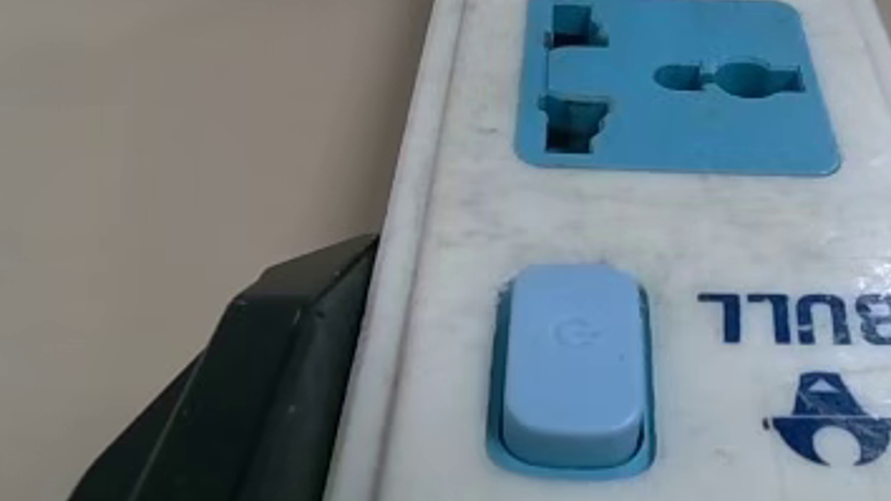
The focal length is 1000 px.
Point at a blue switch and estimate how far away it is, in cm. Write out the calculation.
Pixel: (572, 396)
Opposite edges: (494, 371), (648, 371)
Size in the image = 648 - 494 = 154 px
Real size ≈ 1.2 cm
Distance from the camera = focal length · real size / size in the image = 1000 · 1.2 / 154 = 7.8 cm
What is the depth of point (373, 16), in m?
0.16
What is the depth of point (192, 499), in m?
0.06
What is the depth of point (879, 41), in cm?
11.7
